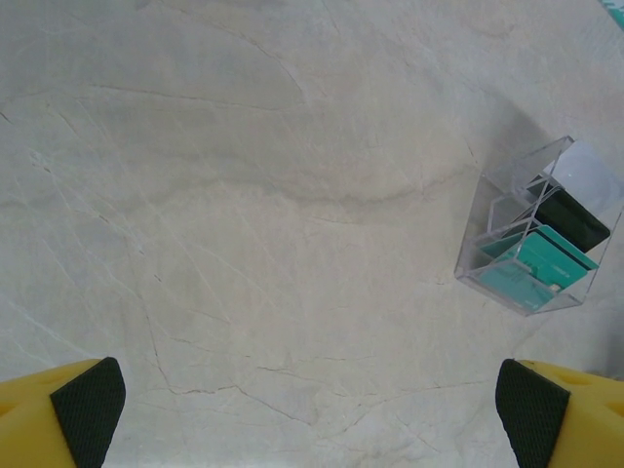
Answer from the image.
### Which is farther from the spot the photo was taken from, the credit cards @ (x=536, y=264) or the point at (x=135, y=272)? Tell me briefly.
Farther: the credit cards @ (x=536, y=264)

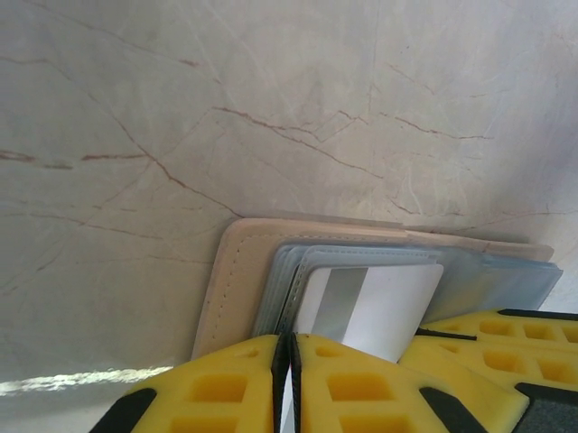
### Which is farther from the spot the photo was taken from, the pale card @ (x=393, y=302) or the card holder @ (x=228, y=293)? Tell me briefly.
Farther: the pale card

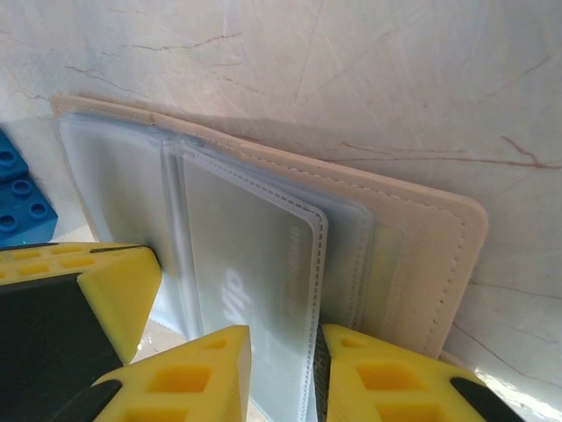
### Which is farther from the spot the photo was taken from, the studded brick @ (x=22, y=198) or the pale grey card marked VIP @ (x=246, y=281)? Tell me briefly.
Farther: the studded brick

